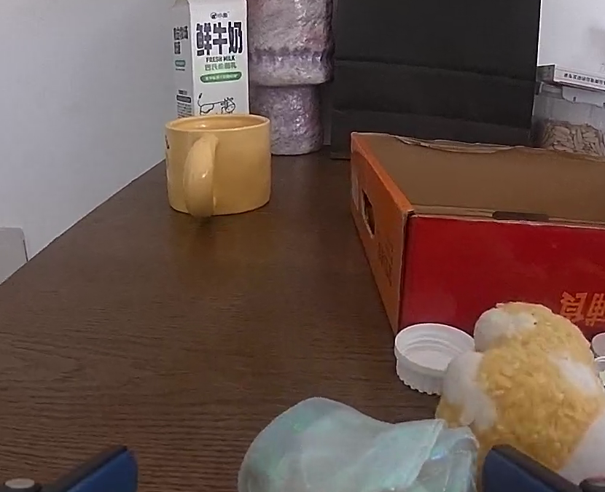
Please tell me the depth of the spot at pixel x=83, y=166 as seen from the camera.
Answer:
In camera coordinates, the spot at pixel x=83, y=166 has a depth of 85.6 centimetres.
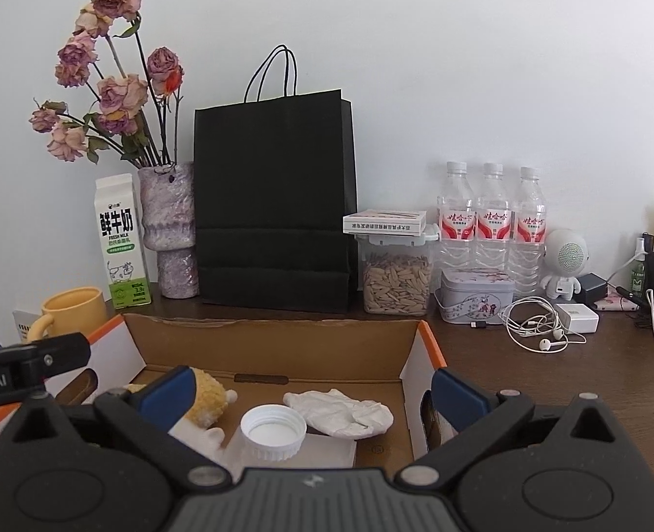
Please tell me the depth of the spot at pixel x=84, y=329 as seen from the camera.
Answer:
In camera coordinates, the spot at pixel x=84, y=329 has a depth of 38.6 centimetres.
